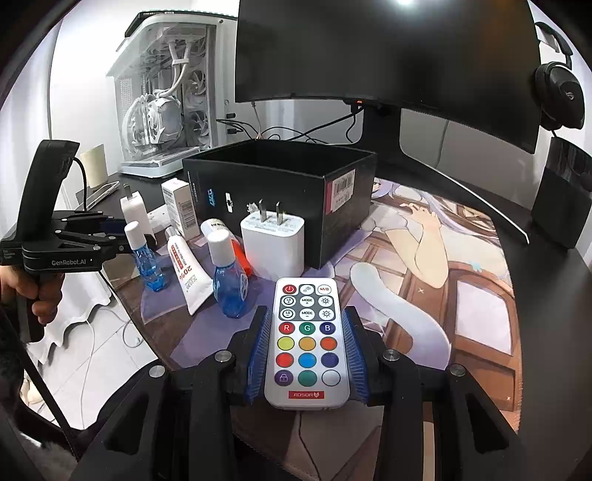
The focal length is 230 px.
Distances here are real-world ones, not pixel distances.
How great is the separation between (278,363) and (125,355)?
3.713 ft

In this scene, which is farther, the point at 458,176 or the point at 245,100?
the point at 458,176

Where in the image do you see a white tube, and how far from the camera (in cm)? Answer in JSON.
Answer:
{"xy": [187, 274], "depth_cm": 14.7}

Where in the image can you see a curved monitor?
(385, 52)

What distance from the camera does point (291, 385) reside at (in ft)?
0.303

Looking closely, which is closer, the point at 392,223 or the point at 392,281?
the point at 392,281

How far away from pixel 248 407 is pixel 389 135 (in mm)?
536

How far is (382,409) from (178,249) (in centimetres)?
18.1

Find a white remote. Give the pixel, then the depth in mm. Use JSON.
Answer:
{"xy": [307, 344], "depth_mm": 110}

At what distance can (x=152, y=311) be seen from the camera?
0.443 ft

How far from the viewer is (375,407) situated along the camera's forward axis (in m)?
0.092

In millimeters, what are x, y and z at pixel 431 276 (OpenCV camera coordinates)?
(105, 16, 170)

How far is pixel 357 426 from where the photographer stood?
0.278ft

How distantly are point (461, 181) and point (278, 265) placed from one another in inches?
20.01

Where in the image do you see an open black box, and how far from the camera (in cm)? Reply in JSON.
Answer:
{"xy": [281, 185], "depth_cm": 15.2}

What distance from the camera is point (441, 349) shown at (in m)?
0.116

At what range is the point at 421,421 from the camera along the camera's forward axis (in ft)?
0.148

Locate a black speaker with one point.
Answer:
(562, 200)

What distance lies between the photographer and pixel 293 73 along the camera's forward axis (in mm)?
327

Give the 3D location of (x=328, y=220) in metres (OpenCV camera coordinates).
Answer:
(0.016, -0.026, 0.159)

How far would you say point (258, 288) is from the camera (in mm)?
158

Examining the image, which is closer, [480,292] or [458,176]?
[480,292]
